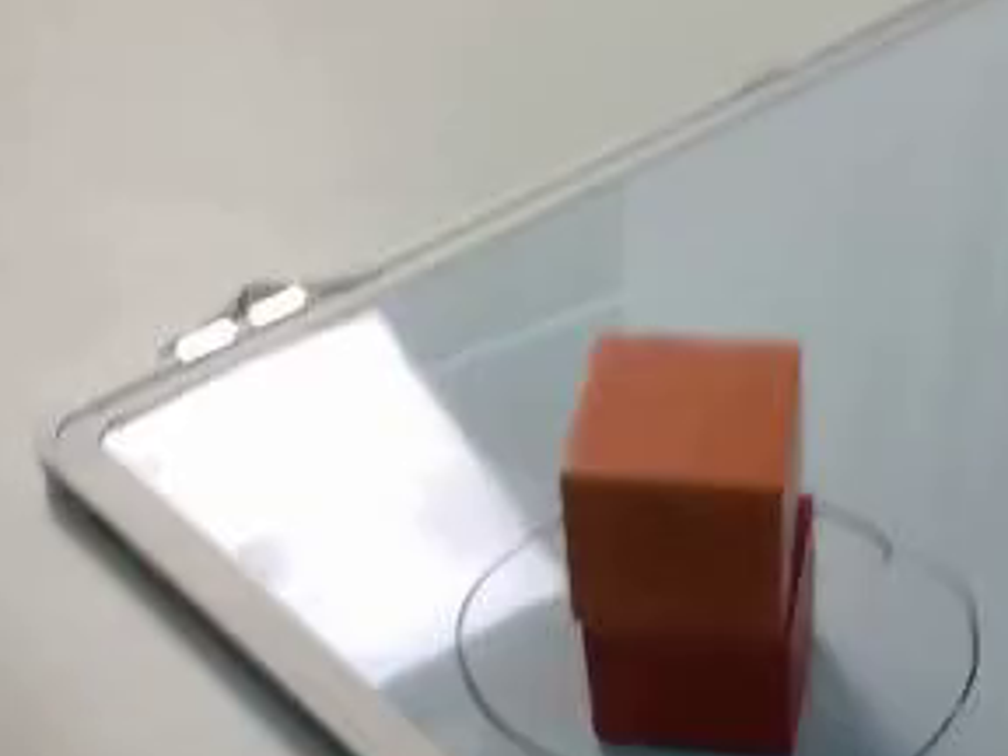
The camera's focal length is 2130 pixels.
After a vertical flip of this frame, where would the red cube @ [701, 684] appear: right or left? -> right
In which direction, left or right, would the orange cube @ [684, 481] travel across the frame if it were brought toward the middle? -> left
